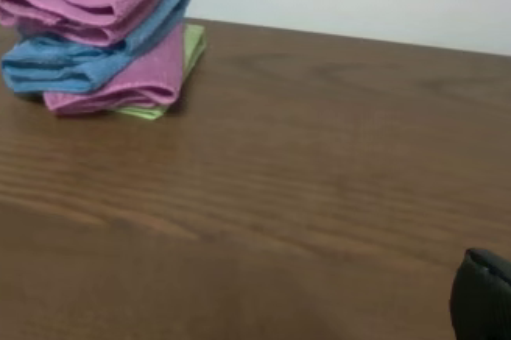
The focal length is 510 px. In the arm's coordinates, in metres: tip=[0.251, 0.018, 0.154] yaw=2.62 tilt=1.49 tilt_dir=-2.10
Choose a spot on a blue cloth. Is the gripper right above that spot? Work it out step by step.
Blue cloth: at (81, 60)
Where the gripper would land: below the image
Offset right in the image ≈ -0.098 m
Offset up in the image ≈ 0.289 m
Image right, in the arm's axes = (cos(yaw), sin(yaw)) = (cos(2.62), sin(2.62)) = (-0.867, 0.498)
Image up, in the arm's axes = (-sin(yaw), cos(yaw)) = (-0.498, -0.867)
Move = offset right × image right + offset up × image up = -0.098 × (-0.867, 0.498) + 0.289 × (-0.498, -0.867) = (-0.059, -0.299) m
Target = tip + move = (0.251, 0.018) + (-0.059, -0.299) = (0.192, -0.281) m
Length of the move = √((-0.059)² + (-0.299)²) = 0.305 m
Lined up (within 0.02 m)? 0.305 ≥ 0.02, so no
